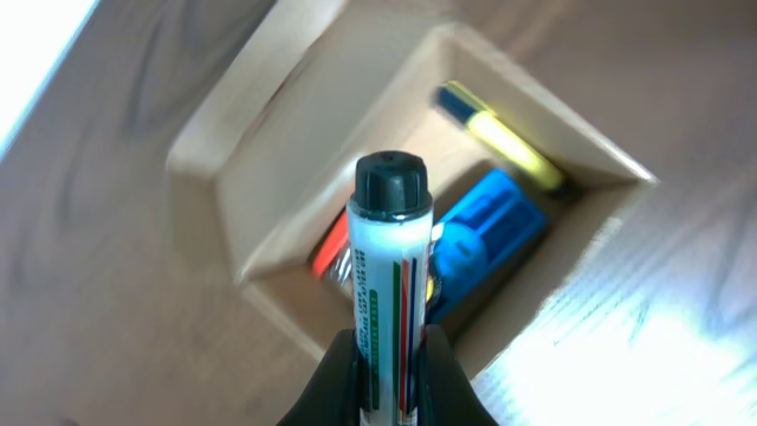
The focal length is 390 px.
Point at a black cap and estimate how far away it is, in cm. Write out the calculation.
Location: (393, 195)
Edge pixels: (356, 186), (427, 186)
Size in the image = 427 - 356 = 71 px
Real size ~ 1.2 cm
Depth = focal length * real size / size in the image = 390 * 1.2 / 71 = 6.6 cm
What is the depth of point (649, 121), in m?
0.282
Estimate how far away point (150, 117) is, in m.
0.348
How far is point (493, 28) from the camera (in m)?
0.299
